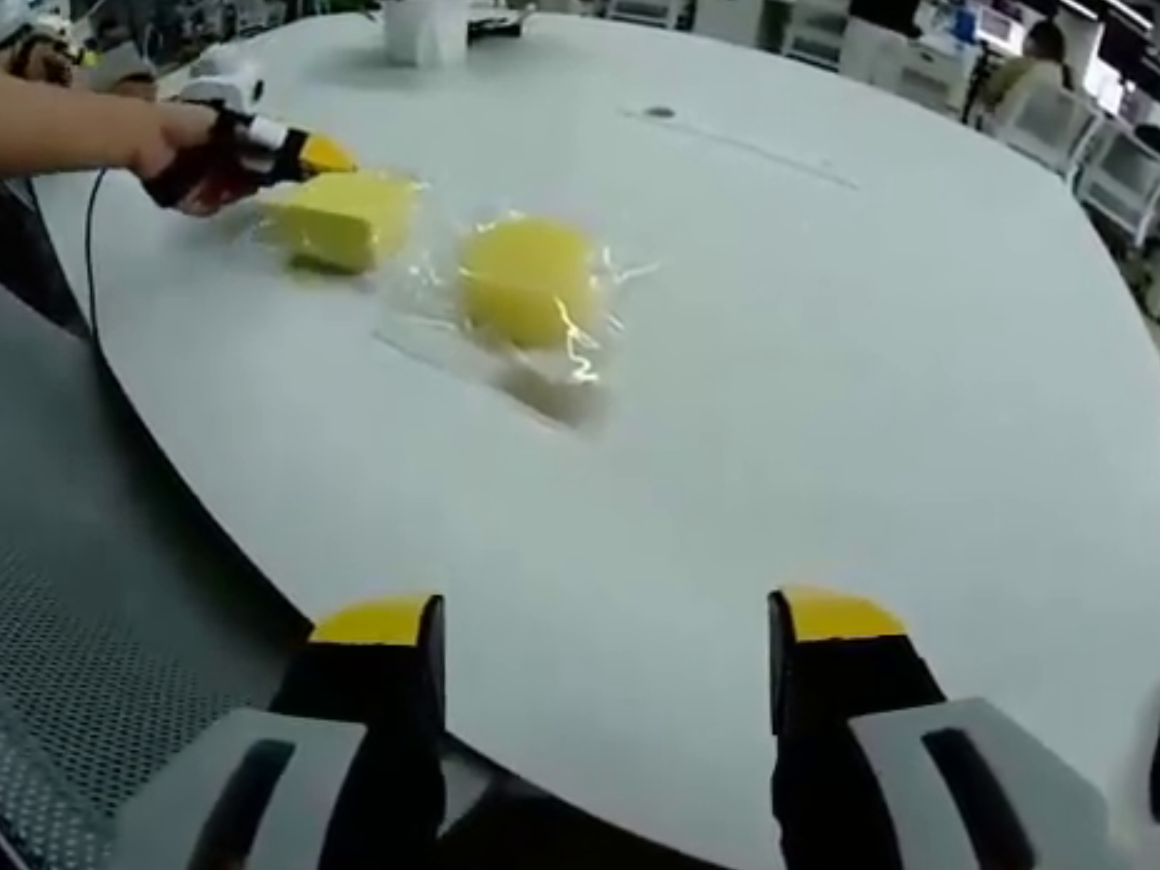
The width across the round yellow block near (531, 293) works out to 7 centimeters.
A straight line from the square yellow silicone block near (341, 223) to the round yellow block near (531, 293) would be 16 centimeters long.
